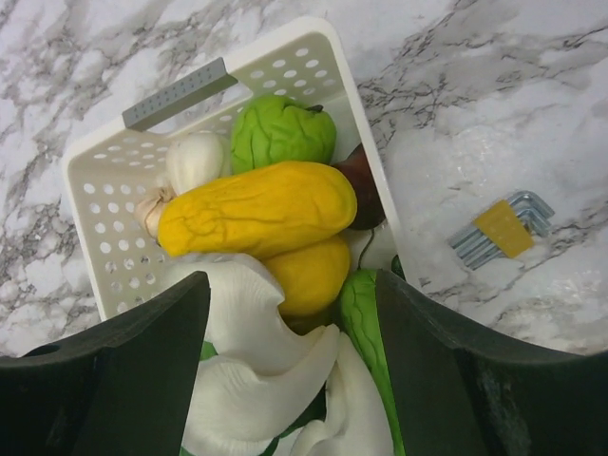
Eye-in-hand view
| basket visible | Yes. |
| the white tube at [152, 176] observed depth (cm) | White tube not found. |
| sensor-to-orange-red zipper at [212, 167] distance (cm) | Not in view. |
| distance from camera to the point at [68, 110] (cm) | 37 |
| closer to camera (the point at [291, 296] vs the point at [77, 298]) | point at [291, 296] |
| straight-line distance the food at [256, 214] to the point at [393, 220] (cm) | 7 |
